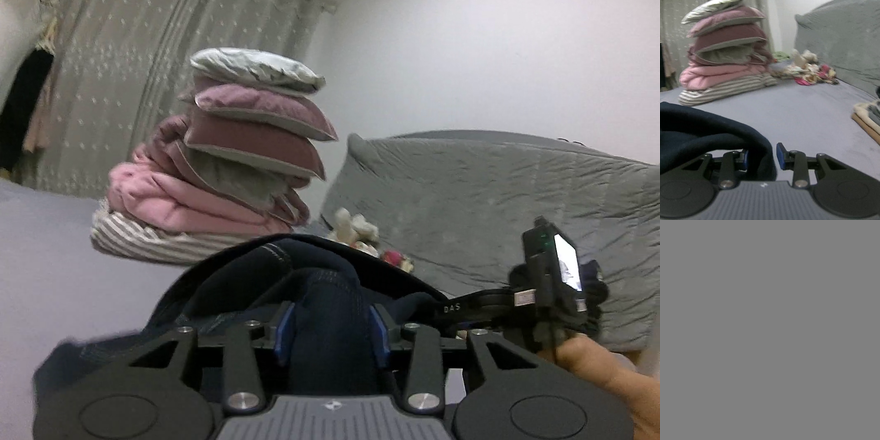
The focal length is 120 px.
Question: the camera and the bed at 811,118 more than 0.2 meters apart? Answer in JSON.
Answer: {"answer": true}

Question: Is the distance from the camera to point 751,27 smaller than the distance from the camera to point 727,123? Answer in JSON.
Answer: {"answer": false}

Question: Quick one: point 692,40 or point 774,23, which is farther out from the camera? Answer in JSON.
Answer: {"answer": "point 774,23"}

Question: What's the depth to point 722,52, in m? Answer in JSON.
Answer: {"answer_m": 0.685}

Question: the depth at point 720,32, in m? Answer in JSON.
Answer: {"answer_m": 0.543}

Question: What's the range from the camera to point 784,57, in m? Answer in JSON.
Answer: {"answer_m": 2.078}

